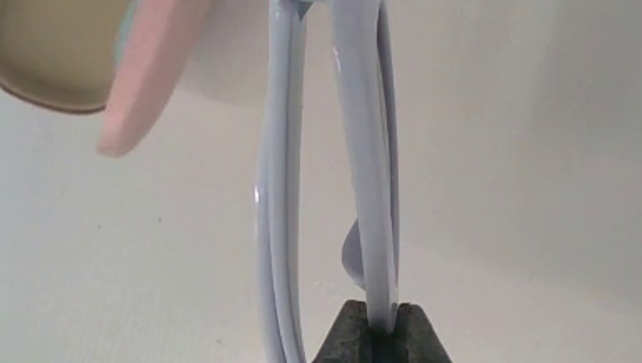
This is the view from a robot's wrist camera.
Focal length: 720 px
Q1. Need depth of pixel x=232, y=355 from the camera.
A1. approx. 32.7cm

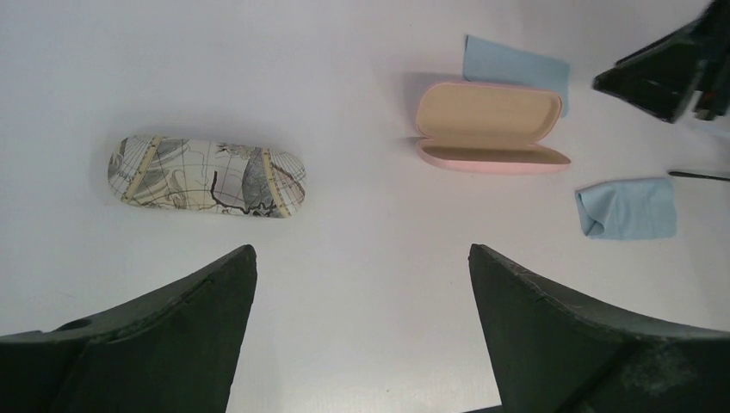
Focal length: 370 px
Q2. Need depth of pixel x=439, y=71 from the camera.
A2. approx. 41.0cm

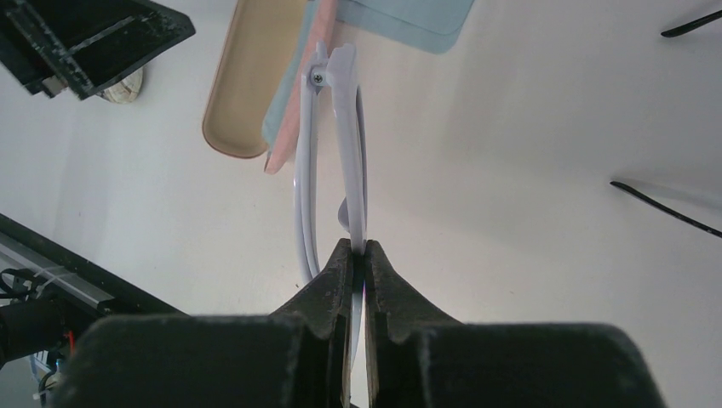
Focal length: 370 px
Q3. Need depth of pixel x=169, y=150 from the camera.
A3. approx. 39.0cm

